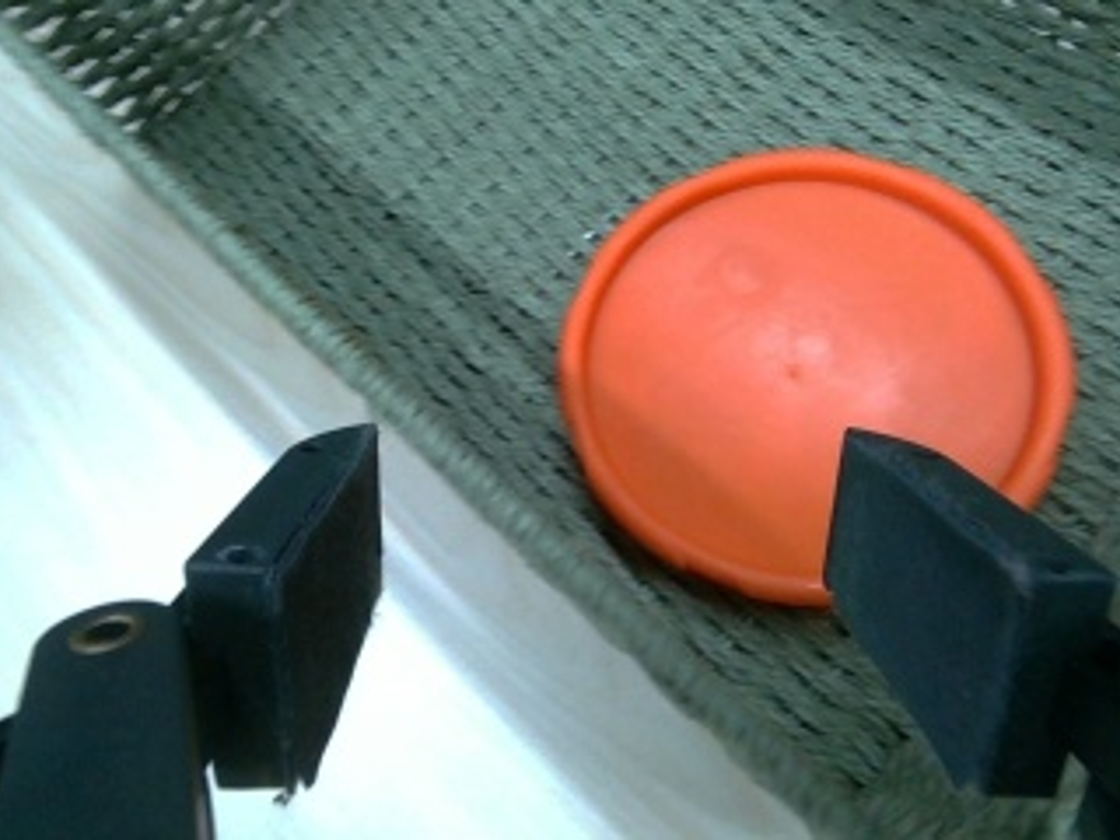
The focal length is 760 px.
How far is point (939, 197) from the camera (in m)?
0.241
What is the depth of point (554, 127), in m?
0.299
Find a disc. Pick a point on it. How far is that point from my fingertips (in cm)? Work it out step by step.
Where the fingertips would meet: pixel (591, 464), depth ≈ 11.2 cm
Disc: pixel (813, 358), depth ≈ 23.7 cm
Ahead = object depth − fingertip depth = 23.7 − 11.2 = 12.5 cm
Right of the fingertips ≈ 7.9 cm
Down from the fingertips ≈ -2.5 cm
Distance = √(ahead² + right² + down²) = √(12.5² + 7.9² + (-2.5)²) = 15.0 cm
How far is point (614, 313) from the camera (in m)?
0.256
